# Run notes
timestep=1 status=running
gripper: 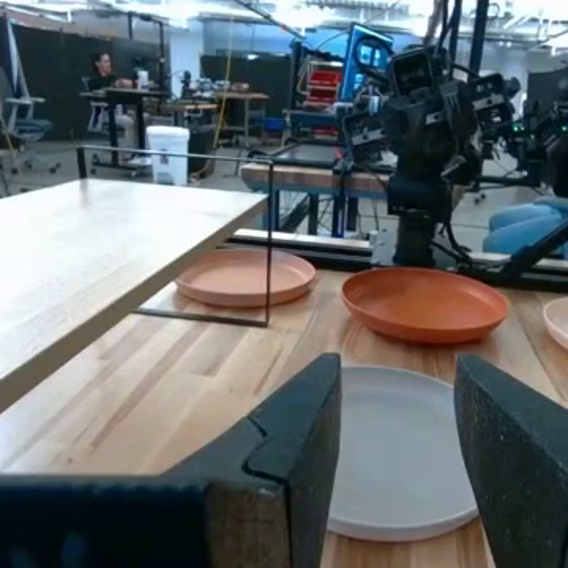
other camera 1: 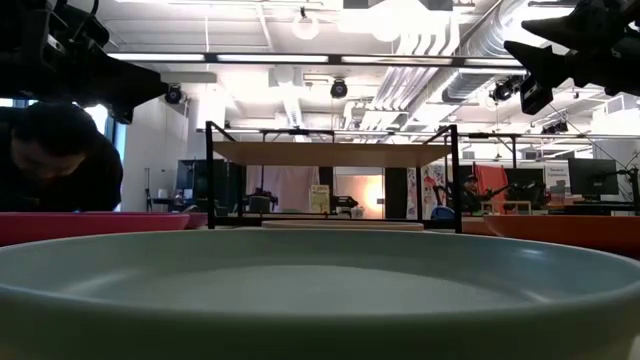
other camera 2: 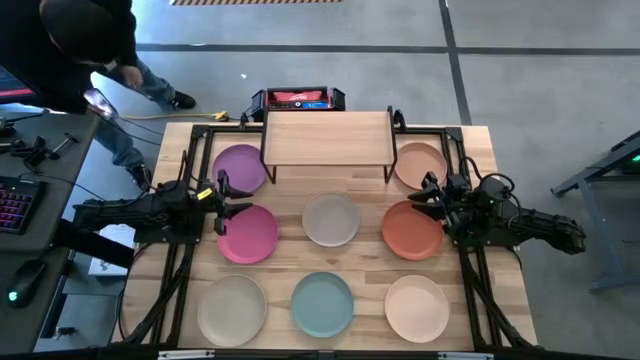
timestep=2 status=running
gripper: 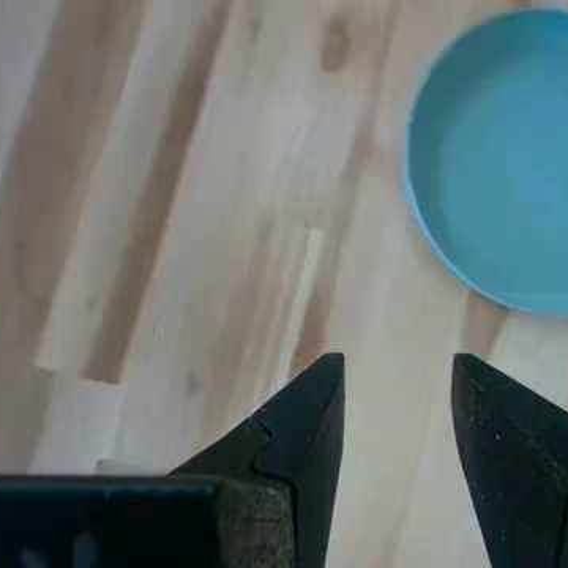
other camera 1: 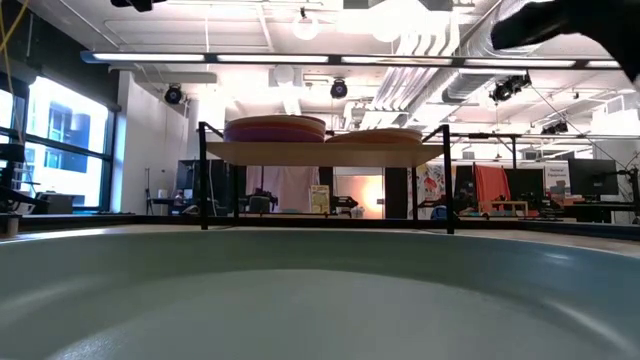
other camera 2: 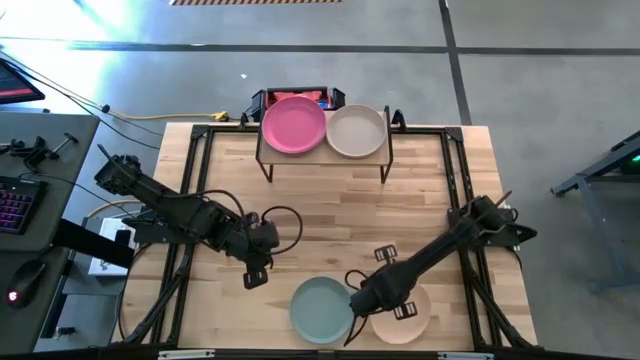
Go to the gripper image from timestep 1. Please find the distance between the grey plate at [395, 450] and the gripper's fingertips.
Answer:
289 mm.
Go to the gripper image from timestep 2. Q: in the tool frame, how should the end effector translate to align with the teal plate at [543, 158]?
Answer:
Right by 106 mm, then up by 23 mm.
